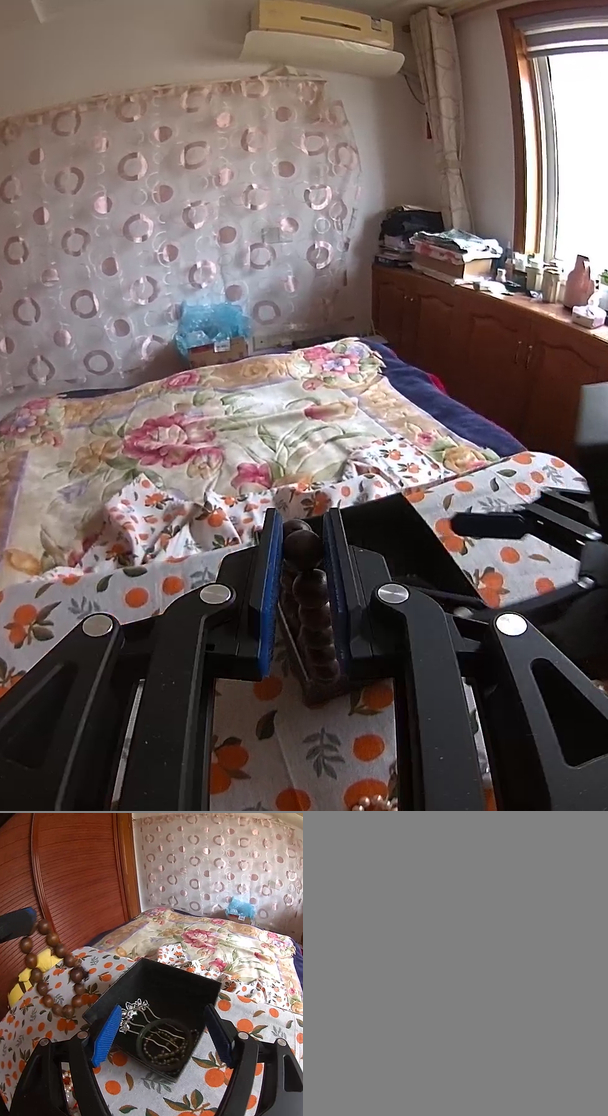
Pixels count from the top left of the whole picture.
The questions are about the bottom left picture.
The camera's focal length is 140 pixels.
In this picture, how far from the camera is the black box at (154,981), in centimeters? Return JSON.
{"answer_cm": 22.3}
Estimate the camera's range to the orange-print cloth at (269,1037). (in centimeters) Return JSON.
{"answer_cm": 13.6}
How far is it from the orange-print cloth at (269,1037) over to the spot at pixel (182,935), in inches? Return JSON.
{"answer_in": 35.4}
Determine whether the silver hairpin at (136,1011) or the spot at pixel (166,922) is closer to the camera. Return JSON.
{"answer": "silver hairpin at (136,1011)"}
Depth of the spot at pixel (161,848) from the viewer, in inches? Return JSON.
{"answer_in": 58.8}
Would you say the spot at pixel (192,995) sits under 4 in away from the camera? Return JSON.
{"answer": false}
